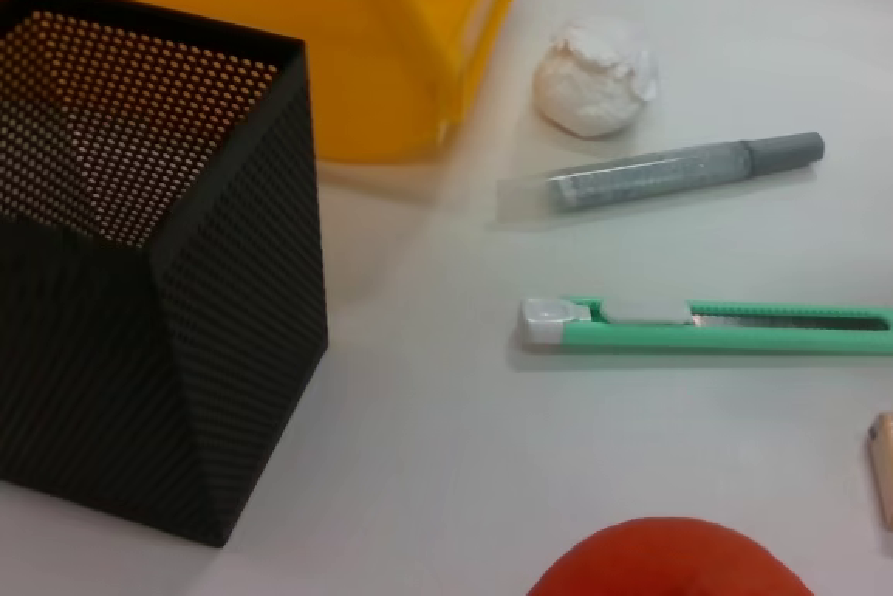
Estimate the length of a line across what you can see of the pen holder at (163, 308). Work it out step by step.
True size ~ 12.4 cm
Edges: (163, 11), (163, 528)
Size in pixels = 528 - 11 = 517 px
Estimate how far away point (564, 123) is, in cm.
36.0
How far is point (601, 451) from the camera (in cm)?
26.6
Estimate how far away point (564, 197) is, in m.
0.33
